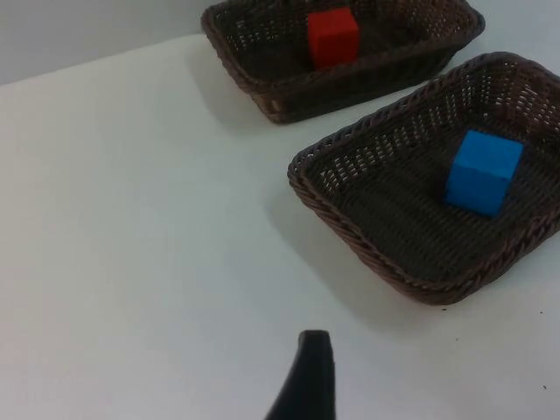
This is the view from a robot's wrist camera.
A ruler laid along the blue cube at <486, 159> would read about 2.7 inches.
